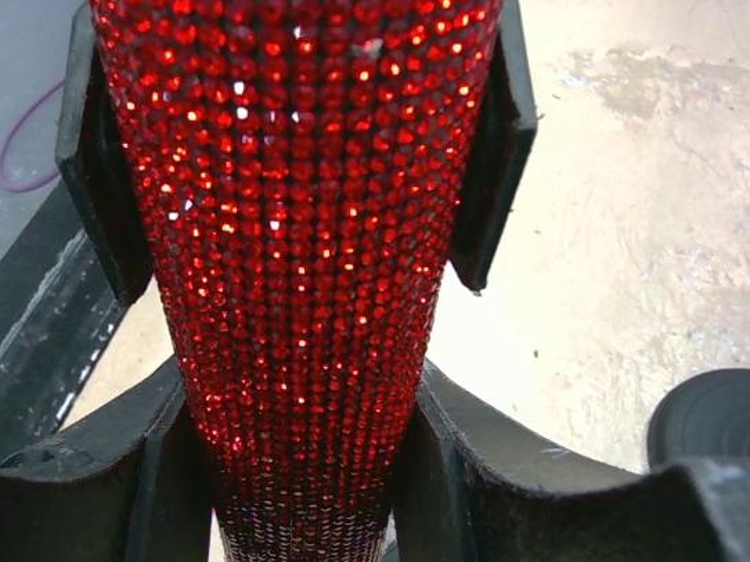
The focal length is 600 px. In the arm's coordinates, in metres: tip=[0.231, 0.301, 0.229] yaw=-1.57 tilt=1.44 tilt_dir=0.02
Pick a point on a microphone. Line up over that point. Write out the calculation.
Microphone: at (306, 209)
Going straight down, the gripper lands at: (340, 552)
Error right in the picture ≈ 0.009 m, ignoring height (the point only appears left of the landing spot because of the viewpoint)
Error up in the picture ≈ -0.025 m, ignoring height (the point only appears above the landing spot because of the viewpoint)
Picture right, in the arm's axes = (cos(yaw), sin(yaw)) = (cos(-1.57), sin(-1.57)) = (0.001, -1.000)
Picture up, in the arm's axes = (-sin(yaw), cos(yaw)) = (1.000, 0.001)
Move = error right · picture right + error up · picture up = 0.009 · (0.001, -1.000) + (-0.025) · (1.000, 0.001) = (-0.025, -0.009) m
Target = tip + move = (0.231, 0.301) + (-0.025, -0.009) = (0.206, 0.292) m
Length of the move = √((-0.025)² + (-0.009)²) = 0.027 m
Lined up to begin with (within 0.02 m)? 0.027 ≥ 0.02, so no
